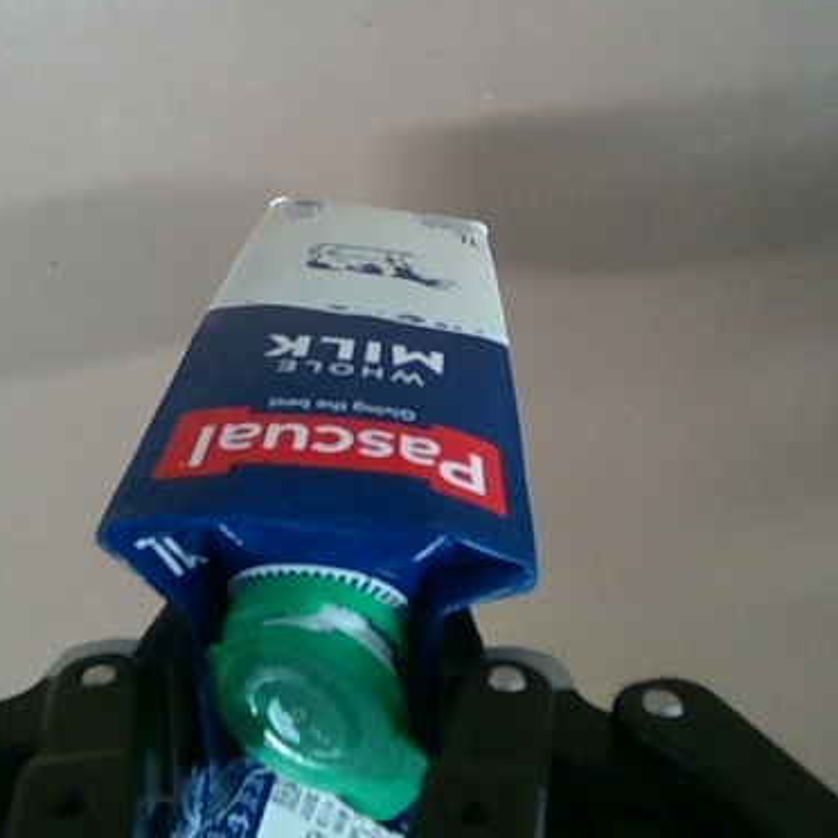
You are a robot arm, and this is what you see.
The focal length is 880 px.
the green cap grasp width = 1.1 inches.
